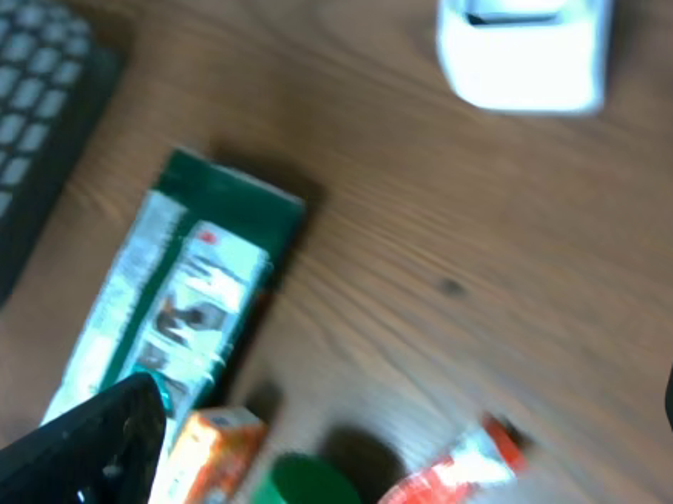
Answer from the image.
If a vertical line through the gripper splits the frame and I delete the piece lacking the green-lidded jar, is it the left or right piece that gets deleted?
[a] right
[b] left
a
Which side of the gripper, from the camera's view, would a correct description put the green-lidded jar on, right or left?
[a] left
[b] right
a
